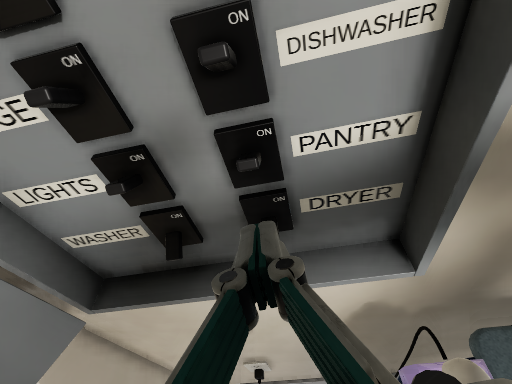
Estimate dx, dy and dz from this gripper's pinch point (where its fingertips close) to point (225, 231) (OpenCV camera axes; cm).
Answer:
(-3.3, 0.2, 8.7)

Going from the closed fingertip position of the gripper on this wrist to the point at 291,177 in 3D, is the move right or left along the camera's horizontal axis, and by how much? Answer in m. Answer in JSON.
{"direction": "right", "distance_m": 0.025}

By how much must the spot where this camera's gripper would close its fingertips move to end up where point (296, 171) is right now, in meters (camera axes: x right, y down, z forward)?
(0.028, -0.053, 0.034)

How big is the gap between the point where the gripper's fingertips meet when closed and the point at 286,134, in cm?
7.9

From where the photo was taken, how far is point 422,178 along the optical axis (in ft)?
0.667

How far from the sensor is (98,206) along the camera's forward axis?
22.5cm

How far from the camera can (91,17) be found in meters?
0.129

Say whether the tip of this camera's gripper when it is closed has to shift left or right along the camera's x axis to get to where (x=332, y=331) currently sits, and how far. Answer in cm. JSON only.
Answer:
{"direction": "right", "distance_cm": 2.0}

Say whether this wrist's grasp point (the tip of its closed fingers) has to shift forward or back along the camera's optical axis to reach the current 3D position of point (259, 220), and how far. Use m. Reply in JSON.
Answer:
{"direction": "forward", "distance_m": 0.067}

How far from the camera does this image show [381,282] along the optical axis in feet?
1.491

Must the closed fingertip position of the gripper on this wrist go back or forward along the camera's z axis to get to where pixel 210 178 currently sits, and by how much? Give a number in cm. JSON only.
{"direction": "forward", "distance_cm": 3.7}

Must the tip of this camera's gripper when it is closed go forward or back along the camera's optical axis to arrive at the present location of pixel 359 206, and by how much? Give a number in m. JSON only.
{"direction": "forward", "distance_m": 0.066}

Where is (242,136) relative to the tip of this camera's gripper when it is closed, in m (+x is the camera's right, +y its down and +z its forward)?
(-0.012, -0.073, 0.004)

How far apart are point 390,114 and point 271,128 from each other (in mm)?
78

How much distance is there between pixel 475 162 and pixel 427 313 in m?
0.557

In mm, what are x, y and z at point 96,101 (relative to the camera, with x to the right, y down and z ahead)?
(-93, -53, 153)

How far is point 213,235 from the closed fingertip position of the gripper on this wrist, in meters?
0.102

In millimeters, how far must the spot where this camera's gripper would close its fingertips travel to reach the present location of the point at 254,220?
67

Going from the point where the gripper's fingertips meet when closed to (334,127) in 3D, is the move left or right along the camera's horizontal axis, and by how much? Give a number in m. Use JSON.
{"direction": "right", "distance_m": 0.049}

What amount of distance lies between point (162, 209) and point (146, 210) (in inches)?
0.61
